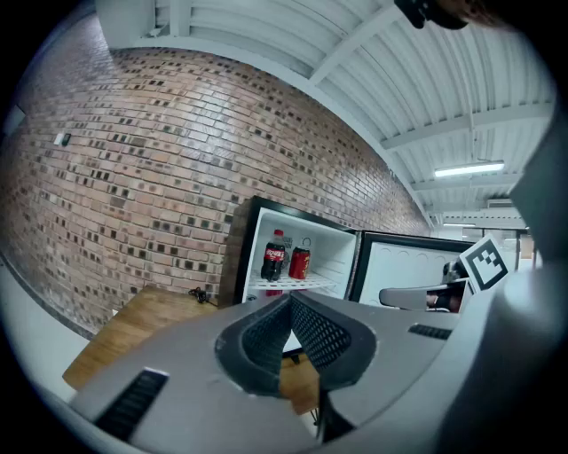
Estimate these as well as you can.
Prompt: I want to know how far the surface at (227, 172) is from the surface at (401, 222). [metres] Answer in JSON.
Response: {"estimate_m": 2.762}

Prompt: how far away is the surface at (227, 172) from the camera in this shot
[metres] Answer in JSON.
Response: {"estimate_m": 0.728}

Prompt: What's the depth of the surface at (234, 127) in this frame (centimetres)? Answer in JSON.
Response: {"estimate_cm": 72.2}

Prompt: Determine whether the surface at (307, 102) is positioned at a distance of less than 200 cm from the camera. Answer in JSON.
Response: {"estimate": true}

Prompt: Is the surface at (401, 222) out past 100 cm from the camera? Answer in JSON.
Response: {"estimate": true}

